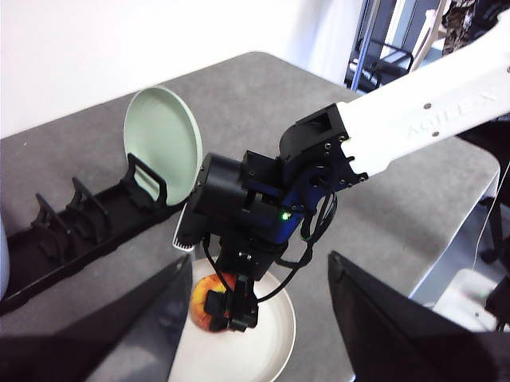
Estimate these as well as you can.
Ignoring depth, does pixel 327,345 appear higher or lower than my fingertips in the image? lower
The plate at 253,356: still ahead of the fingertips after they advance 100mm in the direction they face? yes
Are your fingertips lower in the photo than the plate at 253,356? no
